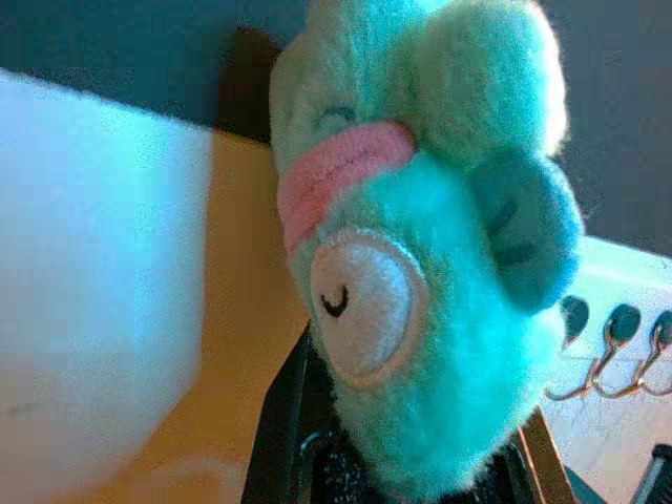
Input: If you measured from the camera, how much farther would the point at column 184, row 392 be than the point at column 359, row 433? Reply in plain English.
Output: The camera's distance to the point at column 184, row 392 is greater than its distance to the point at column 359, row 433 by 39 millimetres.
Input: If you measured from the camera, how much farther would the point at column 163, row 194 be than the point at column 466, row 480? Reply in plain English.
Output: The camera's distance to the point at column 163, row 194 is greater than its distance to the point at column 466, row 480 by 30 millimetres.
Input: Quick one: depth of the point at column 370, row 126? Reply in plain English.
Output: The picture puts the point at column 370, row 126 at a depth of 63 millimetres.
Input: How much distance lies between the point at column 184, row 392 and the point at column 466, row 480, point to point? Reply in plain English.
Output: The point at column 466, row 480 lies at a distance from the point at column 184, row 392 of about 67 millimetres.
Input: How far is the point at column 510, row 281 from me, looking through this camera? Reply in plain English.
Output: From the look of it, the point at column 510, row 281 is 55 millimetres from the camera.
